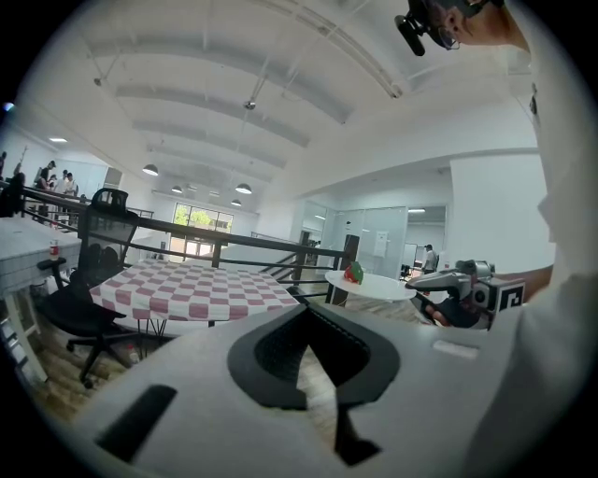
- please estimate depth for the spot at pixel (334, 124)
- 9.5 feet
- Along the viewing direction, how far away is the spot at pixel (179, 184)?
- 17.7 feet
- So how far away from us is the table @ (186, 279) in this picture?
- 2.4 feet
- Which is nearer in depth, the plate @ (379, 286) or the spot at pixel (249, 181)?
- The plate @ (379, 286)
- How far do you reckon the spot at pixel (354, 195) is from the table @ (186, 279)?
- 17.1 feet
